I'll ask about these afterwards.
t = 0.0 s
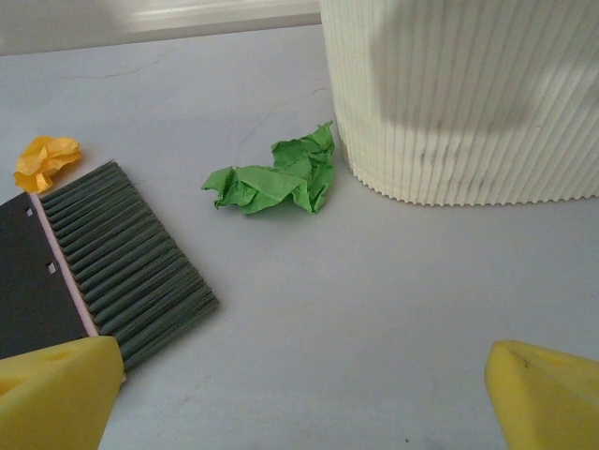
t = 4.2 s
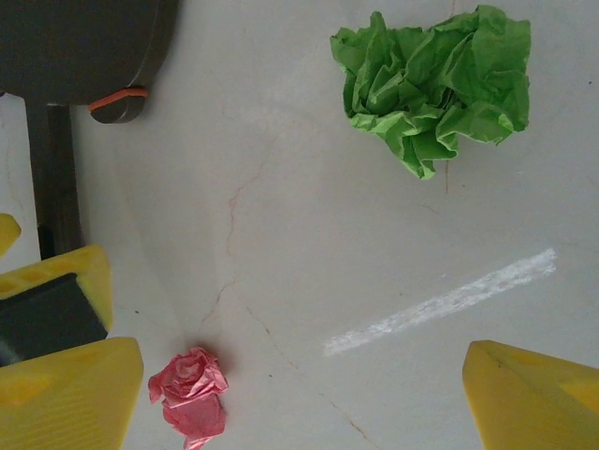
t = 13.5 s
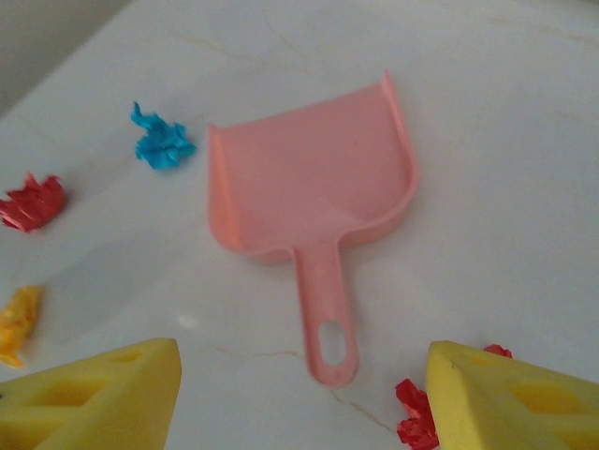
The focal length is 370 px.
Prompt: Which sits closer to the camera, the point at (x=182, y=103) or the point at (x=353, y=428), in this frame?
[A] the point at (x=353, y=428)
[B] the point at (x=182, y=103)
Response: A

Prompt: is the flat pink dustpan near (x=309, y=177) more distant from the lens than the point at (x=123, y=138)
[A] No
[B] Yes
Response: A

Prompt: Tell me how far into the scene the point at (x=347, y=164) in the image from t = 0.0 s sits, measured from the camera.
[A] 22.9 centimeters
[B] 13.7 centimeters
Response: A

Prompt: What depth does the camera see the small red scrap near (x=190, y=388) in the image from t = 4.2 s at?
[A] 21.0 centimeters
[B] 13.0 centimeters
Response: A

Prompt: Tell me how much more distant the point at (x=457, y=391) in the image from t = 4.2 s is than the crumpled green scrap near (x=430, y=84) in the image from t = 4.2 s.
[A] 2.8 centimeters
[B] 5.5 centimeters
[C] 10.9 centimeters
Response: B

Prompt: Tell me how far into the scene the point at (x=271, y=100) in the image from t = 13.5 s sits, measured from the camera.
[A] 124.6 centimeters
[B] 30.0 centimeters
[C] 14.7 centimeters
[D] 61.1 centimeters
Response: B

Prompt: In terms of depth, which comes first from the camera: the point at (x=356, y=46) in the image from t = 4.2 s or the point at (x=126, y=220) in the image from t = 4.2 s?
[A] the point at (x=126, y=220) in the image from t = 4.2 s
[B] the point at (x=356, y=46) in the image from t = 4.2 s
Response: B

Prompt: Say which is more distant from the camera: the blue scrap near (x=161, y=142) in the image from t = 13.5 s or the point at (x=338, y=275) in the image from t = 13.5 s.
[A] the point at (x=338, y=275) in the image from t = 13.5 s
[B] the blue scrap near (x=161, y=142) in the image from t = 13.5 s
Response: B

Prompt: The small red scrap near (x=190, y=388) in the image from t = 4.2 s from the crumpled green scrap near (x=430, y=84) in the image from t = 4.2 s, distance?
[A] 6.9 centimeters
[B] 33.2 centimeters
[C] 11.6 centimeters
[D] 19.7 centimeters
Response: D

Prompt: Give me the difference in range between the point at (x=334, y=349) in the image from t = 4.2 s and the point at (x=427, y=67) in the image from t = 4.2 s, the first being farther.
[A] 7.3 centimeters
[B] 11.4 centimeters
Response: A

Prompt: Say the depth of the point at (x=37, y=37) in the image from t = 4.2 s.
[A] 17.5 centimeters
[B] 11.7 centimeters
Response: A

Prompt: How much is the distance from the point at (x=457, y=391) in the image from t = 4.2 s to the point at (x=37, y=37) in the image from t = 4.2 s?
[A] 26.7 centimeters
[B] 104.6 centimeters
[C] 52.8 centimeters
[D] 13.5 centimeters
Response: A

